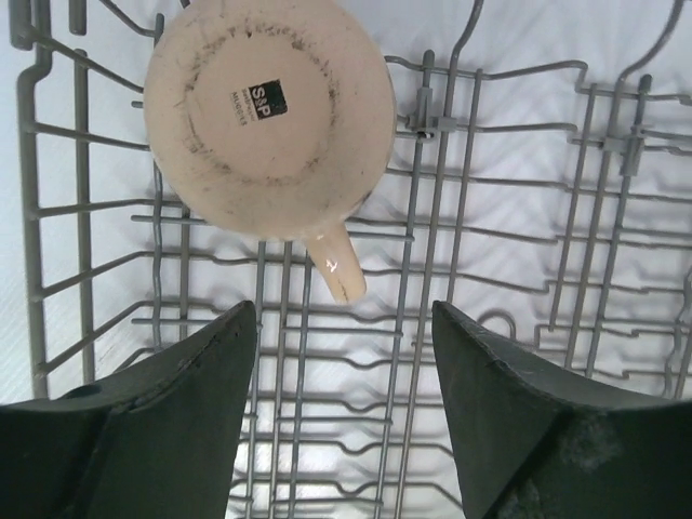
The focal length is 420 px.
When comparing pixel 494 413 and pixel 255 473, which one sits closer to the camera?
pixel 494 413

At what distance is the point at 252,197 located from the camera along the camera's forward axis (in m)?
0.150

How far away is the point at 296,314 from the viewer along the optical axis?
25.2cm

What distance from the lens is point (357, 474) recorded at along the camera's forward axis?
0.276 m

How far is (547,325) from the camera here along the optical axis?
0.888ft

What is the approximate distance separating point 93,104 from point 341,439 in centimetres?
24.3

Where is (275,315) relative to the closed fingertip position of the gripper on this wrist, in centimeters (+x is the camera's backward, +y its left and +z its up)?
(-10.1, 4.2, -1.4)

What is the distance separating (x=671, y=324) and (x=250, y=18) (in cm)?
31.1

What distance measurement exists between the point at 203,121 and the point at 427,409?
0.219 meters

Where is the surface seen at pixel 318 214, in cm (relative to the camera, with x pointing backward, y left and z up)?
(-16.0, 1.2, 1.7)

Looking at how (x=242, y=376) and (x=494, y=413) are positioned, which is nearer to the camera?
(x=494, y=413)

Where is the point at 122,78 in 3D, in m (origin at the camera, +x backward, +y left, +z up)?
(-0.221, 0.120, 0.096)

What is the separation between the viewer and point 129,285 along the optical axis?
239 millimetres

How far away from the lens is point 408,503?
11.23 inches

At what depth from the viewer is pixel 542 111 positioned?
0.245m

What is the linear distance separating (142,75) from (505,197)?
215 mm

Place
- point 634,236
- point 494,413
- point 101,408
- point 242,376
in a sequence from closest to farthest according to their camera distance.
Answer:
1. point 101,408
2. point 494,413
3. point 242,376
4. point 634,236

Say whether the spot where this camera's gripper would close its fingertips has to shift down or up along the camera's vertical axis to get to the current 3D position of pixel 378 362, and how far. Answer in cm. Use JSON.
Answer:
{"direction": "down", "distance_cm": 4.5}

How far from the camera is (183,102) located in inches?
5.58

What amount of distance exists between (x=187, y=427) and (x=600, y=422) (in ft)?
0.246

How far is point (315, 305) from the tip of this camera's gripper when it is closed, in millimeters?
105

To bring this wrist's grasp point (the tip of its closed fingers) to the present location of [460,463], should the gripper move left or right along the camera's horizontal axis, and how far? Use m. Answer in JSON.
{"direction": "right", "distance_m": 0.032}

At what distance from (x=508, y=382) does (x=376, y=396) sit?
0.199 m

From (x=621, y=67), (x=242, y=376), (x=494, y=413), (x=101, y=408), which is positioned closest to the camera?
(x=101, y=408)

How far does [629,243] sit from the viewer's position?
0.868ft

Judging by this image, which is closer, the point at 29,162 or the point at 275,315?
the point at 29,162

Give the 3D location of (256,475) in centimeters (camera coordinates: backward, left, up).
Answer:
(-26.9, 5.9, -13.8)
